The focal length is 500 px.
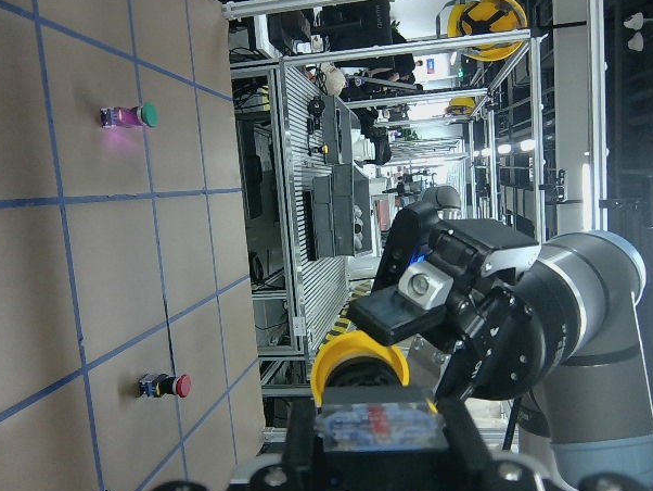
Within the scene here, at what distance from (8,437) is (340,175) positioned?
5.864 ft

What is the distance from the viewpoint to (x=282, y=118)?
1.869 m

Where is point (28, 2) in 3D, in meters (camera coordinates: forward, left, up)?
(0.656, 0.385, 0.314)

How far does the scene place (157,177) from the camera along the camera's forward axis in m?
0.954

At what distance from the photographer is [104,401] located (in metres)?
0.768

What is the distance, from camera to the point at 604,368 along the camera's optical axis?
1.180ft

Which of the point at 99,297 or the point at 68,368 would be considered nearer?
the point at 68,368

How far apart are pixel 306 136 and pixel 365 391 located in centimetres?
209.4

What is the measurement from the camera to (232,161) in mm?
1334

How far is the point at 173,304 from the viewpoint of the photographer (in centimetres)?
99.1

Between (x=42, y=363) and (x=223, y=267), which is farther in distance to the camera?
(x=223, y=267)

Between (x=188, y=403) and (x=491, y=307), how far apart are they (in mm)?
917

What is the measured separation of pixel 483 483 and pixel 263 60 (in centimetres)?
186.6

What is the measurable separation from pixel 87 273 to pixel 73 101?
248mm

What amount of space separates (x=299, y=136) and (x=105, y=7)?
1277mm

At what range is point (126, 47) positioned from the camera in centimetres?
87.5

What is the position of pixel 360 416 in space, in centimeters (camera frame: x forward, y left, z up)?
(14.0, -1.0, -4.8)

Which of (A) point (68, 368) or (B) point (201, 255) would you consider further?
(B) point (201, 255)

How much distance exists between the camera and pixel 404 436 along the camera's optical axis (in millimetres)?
131

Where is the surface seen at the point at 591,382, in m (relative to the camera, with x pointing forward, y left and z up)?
(0.362, -0.193, -0.100)

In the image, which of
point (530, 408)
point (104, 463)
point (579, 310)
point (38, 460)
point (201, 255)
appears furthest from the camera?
point (201, 255)

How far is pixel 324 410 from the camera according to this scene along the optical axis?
0.472 ft

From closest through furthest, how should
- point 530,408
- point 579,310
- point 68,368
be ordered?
1. point 579,310
2. point 530,408
3. point 68,368
